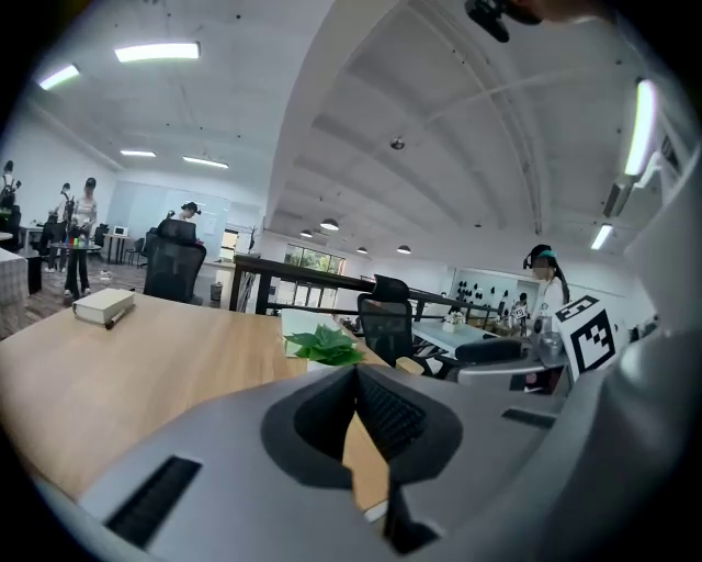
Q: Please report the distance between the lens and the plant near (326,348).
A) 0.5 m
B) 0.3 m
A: B
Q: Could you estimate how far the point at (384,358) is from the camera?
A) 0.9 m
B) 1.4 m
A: A
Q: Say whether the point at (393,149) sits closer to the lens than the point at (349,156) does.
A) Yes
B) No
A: A
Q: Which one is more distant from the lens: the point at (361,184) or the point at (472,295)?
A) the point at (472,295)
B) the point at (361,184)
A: A
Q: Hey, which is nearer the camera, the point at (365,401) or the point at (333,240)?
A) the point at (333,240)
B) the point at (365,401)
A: B
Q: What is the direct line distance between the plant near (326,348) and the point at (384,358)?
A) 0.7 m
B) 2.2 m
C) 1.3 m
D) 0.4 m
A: A
